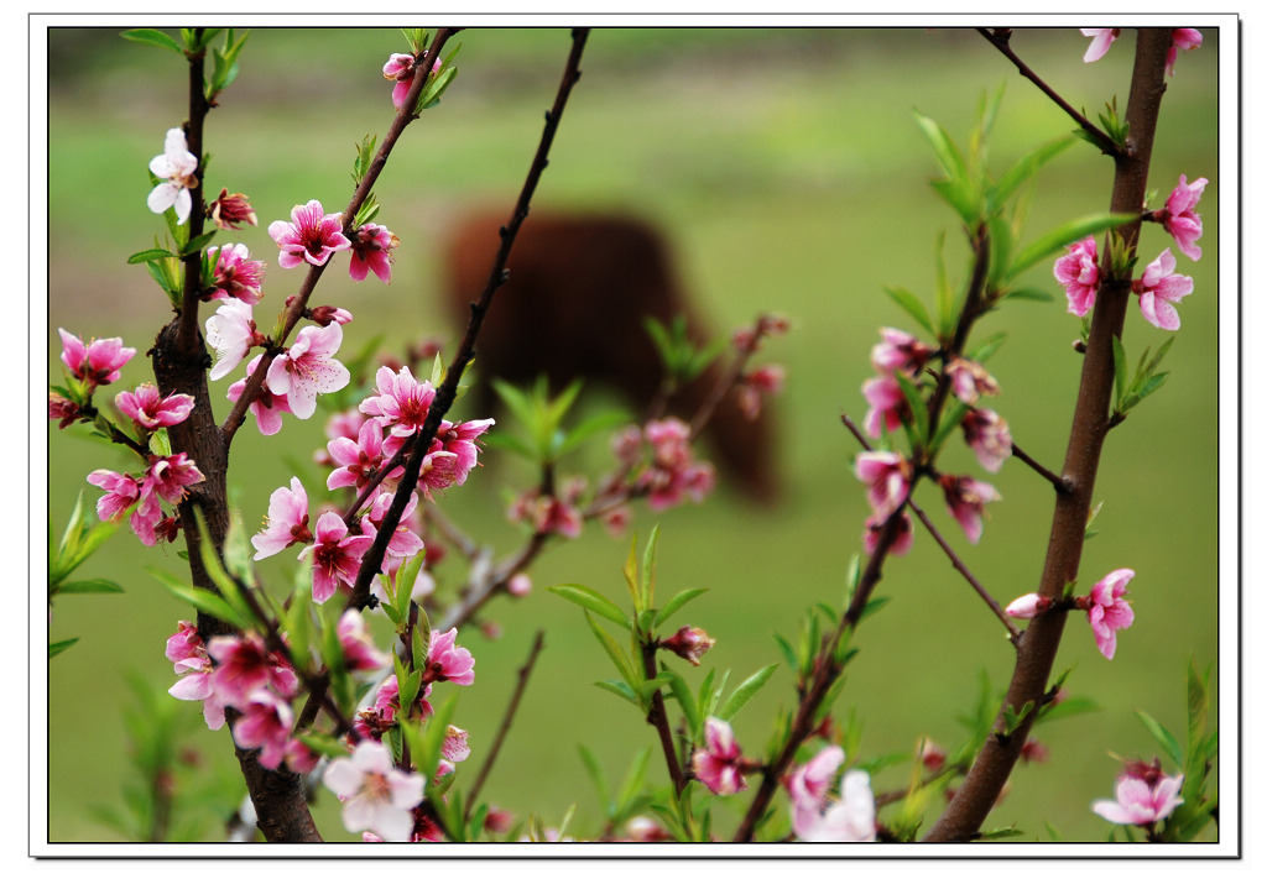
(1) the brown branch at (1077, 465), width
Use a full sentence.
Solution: The real-world width of the brown branch at (1077, 465) is close to 0.5 inches.
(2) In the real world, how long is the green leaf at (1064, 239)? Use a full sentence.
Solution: The overall length of the green leaf at (1064, 239) works out to 1.9 inches.
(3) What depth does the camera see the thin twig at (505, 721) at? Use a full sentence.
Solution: The picture puts the thin twig at (505, 721) at a depth of 30.4 inches.
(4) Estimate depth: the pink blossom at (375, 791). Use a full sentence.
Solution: As far as I can tell, the pink blossom at (375, 791) is 20.7 inches from the camera.
